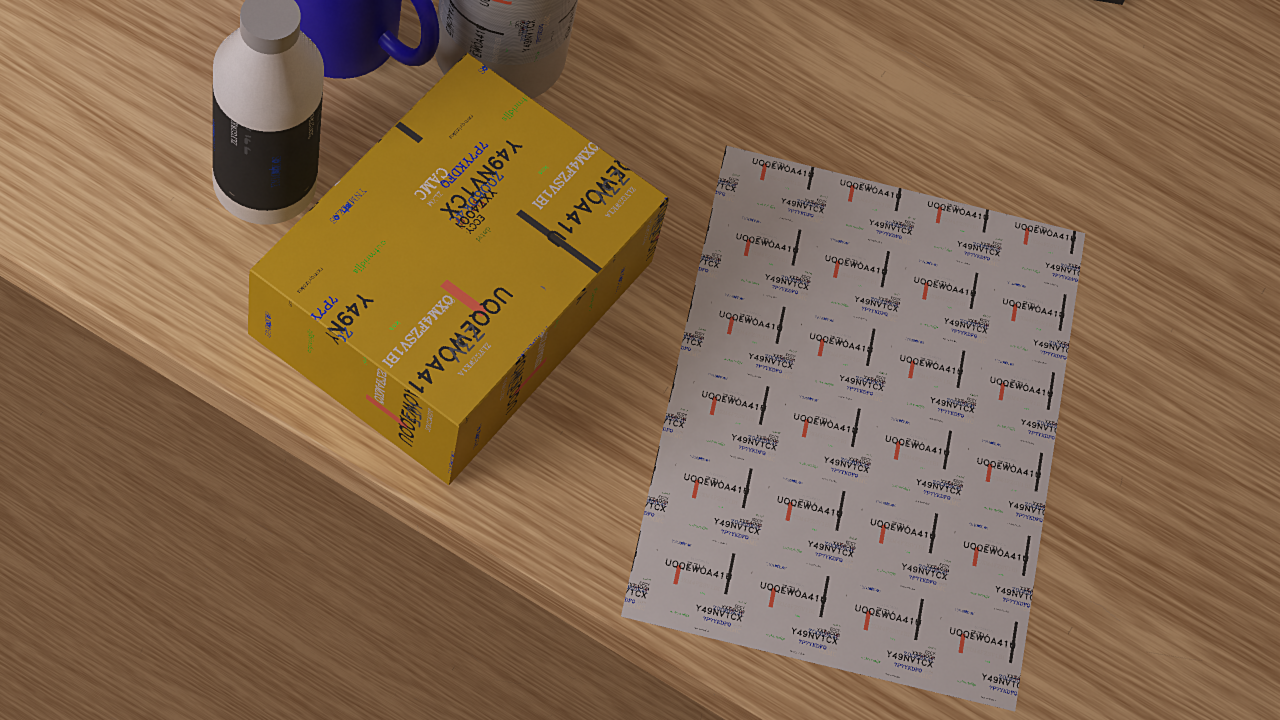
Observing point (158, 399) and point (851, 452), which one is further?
point (158, 399)

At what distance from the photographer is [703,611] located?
148.6 centimetres

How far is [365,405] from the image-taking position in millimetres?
1494

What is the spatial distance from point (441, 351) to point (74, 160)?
255mm

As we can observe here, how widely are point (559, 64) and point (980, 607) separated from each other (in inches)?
15.20

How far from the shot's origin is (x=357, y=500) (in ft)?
8.02

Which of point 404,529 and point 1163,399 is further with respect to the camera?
point 404,529

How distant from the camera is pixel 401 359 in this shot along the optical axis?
145.2 cm

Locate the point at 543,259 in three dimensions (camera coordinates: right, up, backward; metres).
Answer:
(-0.050, 0.052, -1.490)

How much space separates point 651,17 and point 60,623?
3.106 ft

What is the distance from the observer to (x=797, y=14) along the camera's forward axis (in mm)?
1671

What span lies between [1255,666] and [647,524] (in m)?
0.33

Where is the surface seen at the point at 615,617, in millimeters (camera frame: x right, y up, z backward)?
(-13, -133, -1478)

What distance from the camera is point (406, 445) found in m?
1.50

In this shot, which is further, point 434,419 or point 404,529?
point 404,529

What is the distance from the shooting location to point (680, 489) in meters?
1.52

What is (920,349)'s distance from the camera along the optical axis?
1.58m
